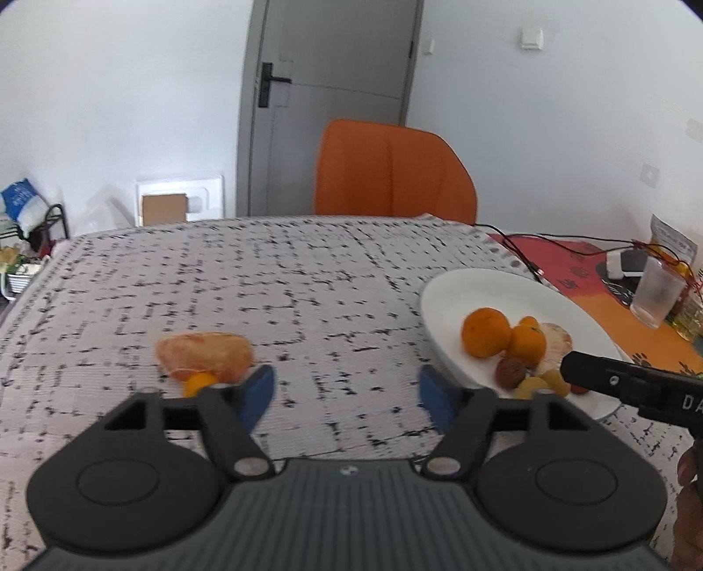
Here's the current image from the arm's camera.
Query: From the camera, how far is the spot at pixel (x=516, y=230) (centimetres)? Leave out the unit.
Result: 103.6
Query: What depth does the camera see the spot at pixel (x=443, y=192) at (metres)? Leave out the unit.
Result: 0.829
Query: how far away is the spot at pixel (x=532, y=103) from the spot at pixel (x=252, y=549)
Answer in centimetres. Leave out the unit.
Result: 123.9
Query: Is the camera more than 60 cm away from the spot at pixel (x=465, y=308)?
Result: no
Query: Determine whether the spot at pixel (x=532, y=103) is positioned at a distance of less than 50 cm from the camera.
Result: no
